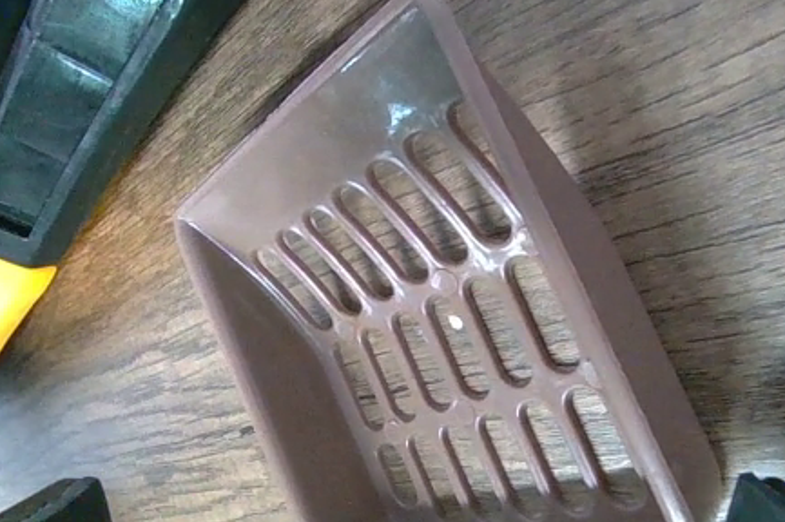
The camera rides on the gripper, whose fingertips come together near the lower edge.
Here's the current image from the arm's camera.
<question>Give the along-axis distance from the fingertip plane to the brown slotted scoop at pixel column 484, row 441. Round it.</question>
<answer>0.04 m</answer>
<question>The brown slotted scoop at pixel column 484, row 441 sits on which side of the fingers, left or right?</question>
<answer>right</answer>
